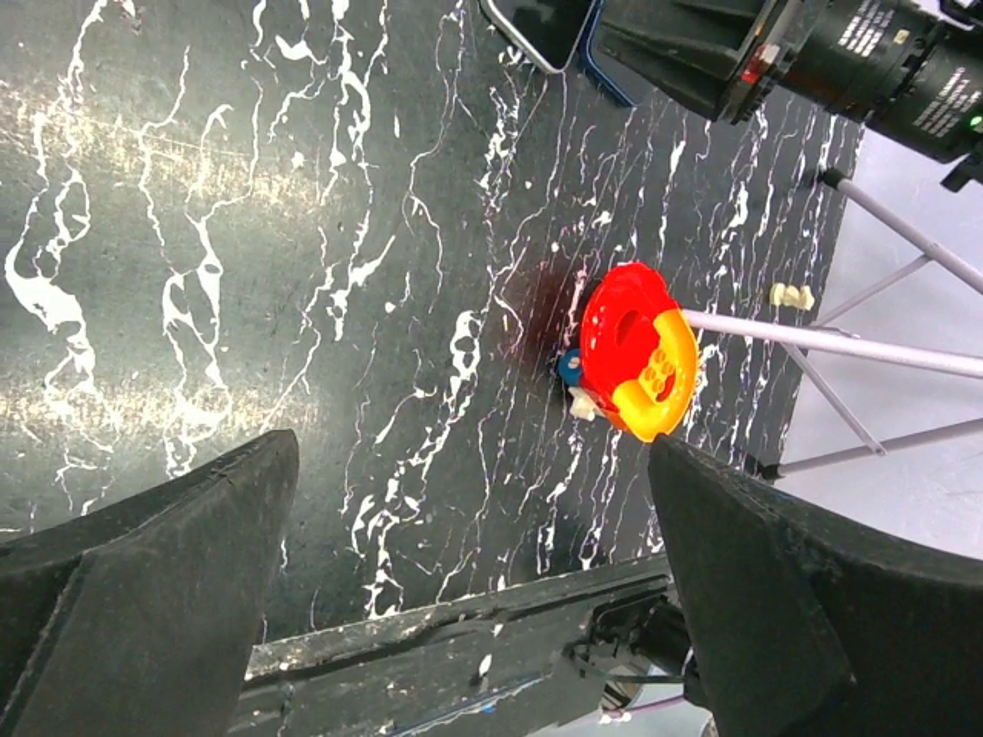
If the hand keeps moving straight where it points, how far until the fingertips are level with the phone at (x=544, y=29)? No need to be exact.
31 centimeters
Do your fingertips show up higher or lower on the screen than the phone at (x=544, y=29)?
lower
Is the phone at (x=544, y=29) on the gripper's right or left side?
right
